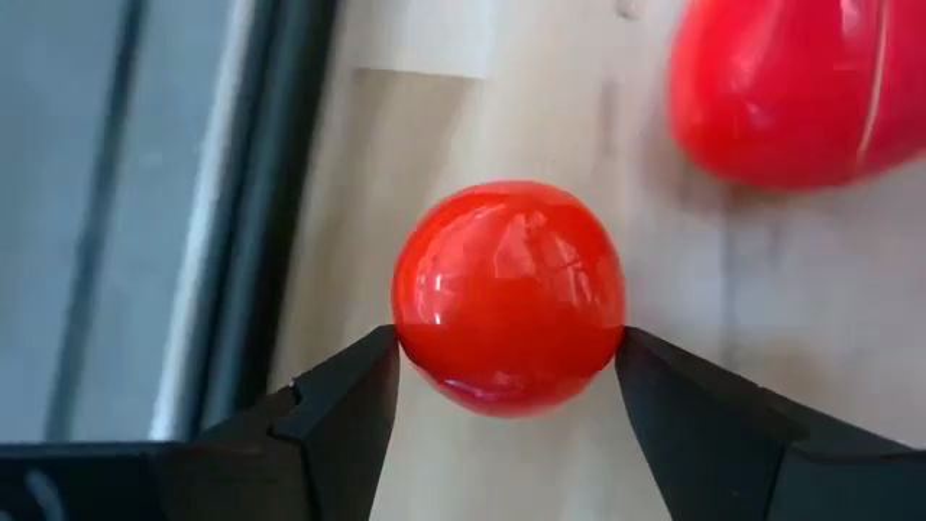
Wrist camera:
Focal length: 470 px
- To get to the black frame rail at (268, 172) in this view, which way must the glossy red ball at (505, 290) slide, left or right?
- left
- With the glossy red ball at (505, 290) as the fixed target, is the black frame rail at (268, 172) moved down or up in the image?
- down
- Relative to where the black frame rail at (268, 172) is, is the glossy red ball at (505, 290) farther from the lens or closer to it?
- closer
